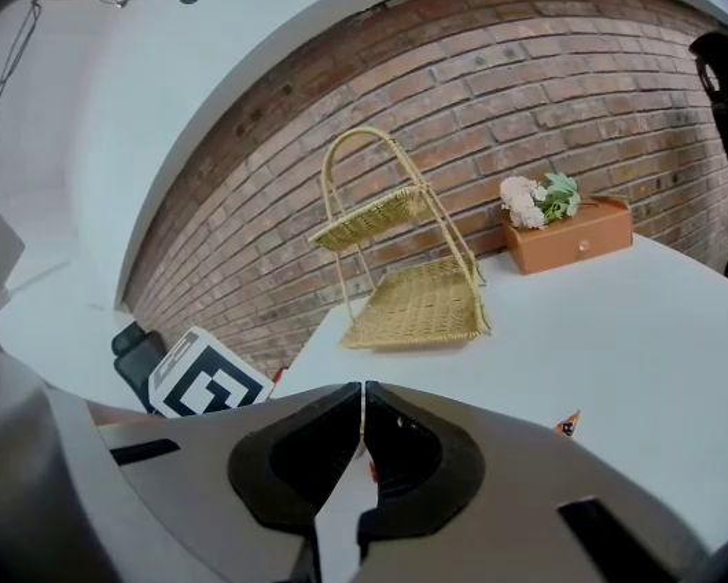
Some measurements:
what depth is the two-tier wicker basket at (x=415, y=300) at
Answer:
0.419 metres or so.
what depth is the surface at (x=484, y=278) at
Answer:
0.408 metres or so.
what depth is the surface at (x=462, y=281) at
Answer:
0.392 metres or so.
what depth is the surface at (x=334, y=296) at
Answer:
0.650 metres or so.
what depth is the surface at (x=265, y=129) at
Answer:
0.458 metres or so.
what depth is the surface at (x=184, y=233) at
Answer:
0.714 metres or so.
